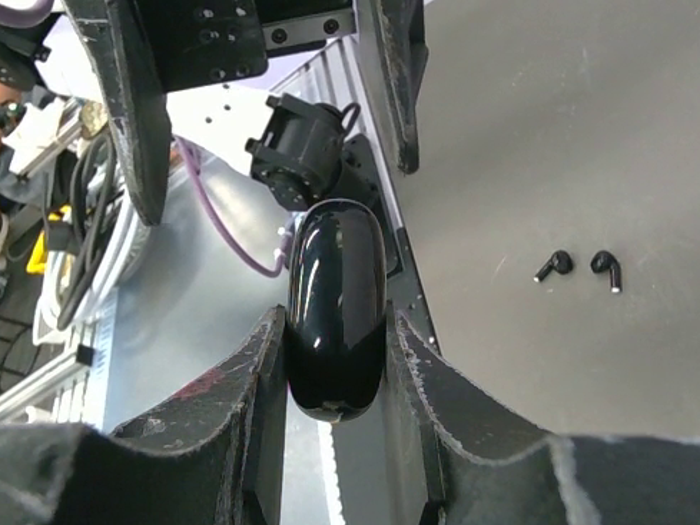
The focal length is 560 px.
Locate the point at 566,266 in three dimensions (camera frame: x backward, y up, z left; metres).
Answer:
(-0.425, -0.003, -0.164)

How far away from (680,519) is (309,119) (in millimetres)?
480

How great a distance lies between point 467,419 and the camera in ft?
0.26

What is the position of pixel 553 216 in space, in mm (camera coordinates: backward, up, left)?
(-456, 38, -166)

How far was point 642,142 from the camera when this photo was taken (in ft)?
1.43

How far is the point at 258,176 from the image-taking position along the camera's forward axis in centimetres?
51.0

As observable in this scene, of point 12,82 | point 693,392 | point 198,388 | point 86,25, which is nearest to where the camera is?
point 198,388

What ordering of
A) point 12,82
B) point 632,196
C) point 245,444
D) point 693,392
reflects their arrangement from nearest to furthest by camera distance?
point 245,444
point 693,392
point 632,196
point 12,82

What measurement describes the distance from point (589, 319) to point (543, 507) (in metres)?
0.40

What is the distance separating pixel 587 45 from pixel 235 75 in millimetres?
420

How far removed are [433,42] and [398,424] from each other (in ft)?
2.04

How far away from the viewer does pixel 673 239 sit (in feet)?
1.28

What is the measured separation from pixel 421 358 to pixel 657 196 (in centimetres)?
37.7

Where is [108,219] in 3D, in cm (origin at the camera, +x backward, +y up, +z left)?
(-83.6, 6.4, 36.2)

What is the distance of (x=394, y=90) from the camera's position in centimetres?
14.9

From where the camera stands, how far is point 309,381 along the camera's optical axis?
0.397ft

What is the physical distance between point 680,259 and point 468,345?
16.6 cm

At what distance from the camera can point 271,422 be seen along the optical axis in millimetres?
92

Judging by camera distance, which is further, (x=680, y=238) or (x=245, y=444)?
(x=680, y=238)

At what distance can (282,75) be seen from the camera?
0.81 m

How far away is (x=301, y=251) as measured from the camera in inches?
5.10

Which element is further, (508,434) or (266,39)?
(266,39)
